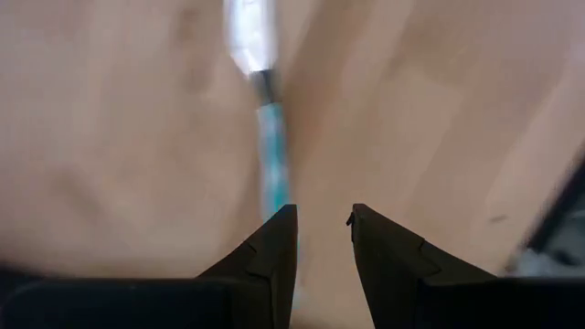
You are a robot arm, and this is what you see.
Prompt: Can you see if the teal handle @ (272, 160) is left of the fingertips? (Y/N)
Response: Y.

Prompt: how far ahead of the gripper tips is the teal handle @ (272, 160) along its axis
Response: Roughly 5.3 centimetres.

